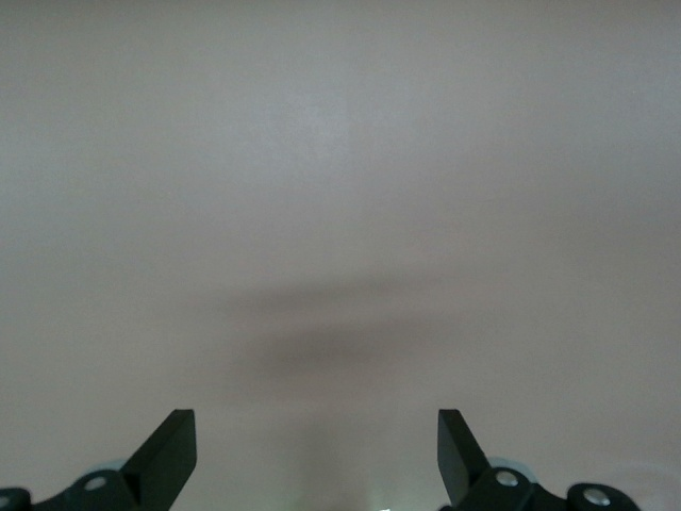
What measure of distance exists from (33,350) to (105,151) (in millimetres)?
330

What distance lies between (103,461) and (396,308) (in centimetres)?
53.7

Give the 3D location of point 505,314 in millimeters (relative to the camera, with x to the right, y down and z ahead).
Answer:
(253, 85, 641)

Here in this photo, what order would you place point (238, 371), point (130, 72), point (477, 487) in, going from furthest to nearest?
point (238, 371) > point (130, 72) > point (477, 487)

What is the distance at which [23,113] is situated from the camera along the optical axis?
0.57 meters

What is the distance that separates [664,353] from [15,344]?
1.02 m

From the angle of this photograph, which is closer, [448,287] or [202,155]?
[202,155]

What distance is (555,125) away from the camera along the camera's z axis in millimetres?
592

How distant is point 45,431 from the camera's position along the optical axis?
65.5 cm

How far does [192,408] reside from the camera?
0.65 meters

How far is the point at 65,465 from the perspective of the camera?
66.6cm

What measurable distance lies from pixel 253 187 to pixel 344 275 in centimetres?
18.5

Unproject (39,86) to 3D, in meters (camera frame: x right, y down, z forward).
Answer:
(-0.420, -0.239, 0.565)

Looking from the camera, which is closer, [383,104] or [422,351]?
[383,104]

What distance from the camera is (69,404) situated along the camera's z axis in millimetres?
648

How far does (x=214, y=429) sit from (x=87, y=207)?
39.3cm

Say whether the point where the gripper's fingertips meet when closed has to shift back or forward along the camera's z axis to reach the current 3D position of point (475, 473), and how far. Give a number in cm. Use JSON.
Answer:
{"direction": "back", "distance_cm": 5.0}

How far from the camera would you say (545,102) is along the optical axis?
0.59m

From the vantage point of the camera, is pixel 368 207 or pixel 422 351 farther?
pixel 422 351

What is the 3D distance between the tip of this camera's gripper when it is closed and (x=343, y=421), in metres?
0.54

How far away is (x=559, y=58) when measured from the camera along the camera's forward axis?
1.890 feet

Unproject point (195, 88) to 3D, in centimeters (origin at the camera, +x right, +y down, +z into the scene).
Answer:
(-20.7, -23.8, 57.1)

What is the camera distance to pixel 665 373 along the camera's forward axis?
0.66 m

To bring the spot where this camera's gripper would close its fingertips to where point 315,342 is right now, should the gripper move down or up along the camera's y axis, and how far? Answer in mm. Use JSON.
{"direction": "down", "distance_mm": 65}

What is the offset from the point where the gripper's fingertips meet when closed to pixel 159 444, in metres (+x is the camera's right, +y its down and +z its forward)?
(-0.046, -0.006, -0.039)

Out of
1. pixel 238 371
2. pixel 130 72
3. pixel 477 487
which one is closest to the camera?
pixel 477 487

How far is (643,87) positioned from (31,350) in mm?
991
